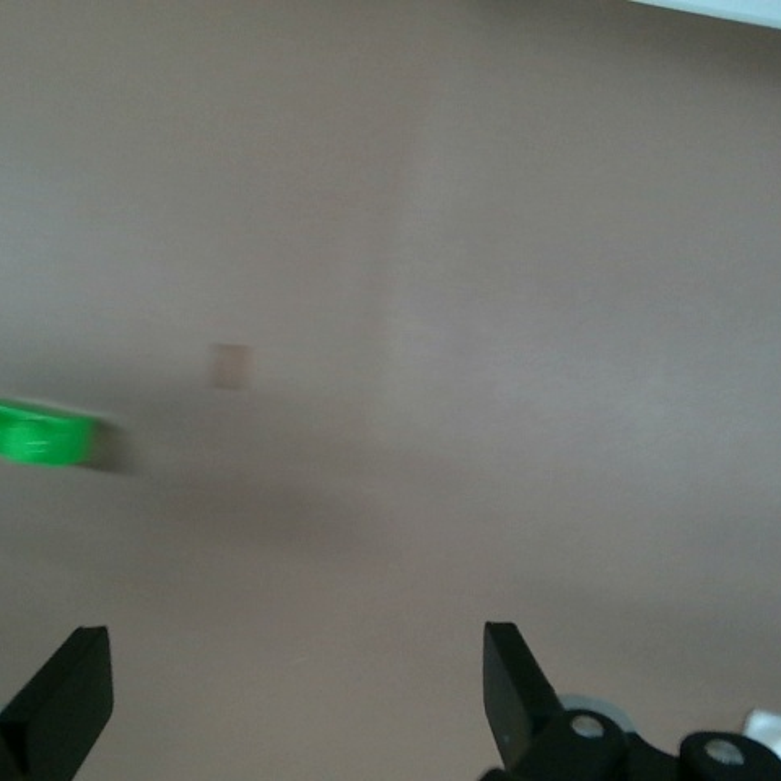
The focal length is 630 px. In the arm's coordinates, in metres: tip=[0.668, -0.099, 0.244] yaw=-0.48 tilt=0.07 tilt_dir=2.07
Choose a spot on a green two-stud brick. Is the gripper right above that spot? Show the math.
Green two-stud brick: at (21, 431)
Spot straight below the gripper: (348, 474)
Gap right in the picture: about -0.190 m
Gap up in the picture: about 0.036 m
Picture right, in the arm's axes = (cos(yaw), sin(yaw)) = (cos(-0.48), sin(-0.48)) = (0.887, -0.462)
Picture up, in the arm's axes = (-sin(yaw), cos(yaw)) = (0.462, 0.887)
Move = gap right * picture right + gap up * picture up = -0.190 * (0.887, -0.462) + 0.036 * (0.462, 0.887) = (-0.152, 0.120) m
New position = tip + move = (0.668, -0.099) + (-0.152, 0.120) = (0.516, 0.021) m
Distance to move = sqrt((-0.152)^2 + 0.120^2) = 0.194 m
Lined up (within 0.02 m)? 0.194 >= 0.02, so no
